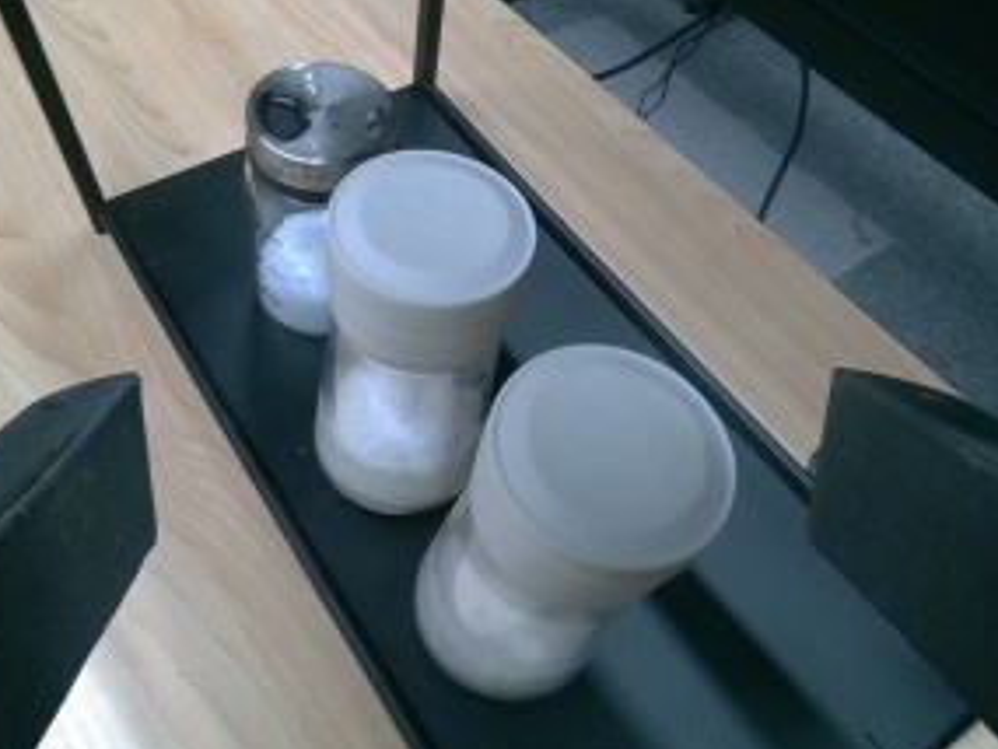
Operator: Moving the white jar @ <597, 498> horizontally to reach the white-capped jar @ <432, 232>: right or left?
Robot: left
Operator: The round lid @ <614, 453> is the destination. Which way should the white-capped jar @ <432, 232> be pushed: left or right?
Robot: right
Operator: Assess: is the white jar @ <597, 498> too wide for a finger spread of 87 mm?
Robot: No.
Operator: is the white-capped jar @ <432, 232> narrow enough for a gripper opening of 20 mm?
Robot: No.
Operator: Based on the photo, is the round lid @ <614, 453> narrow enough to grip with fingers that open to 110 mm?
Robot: Yes.
